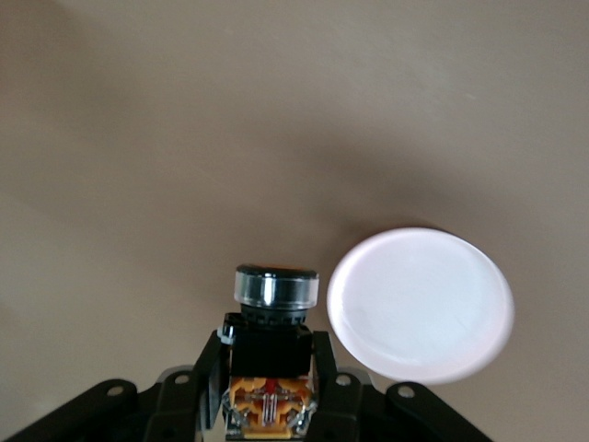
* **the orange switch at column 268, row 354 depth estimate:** 0.141 metres.
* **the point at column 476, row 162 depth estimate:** 0.336 metres.
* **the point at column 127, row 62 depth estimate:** 0.384 metres.
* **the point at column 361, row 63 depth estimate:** 0.332 metres.
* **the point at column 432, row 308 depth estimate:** 0.386 metres.
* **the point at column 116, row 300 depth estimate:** 0.498 metres.
